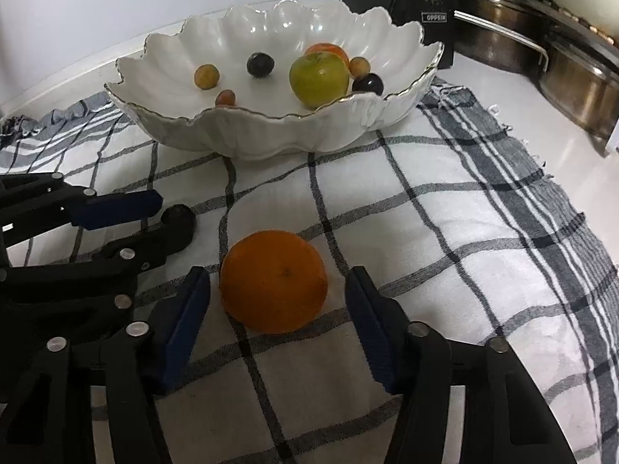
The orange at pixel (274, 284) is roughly 1.8in across.
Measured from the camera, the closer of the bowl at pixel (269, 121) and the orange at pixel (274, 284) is the orange.
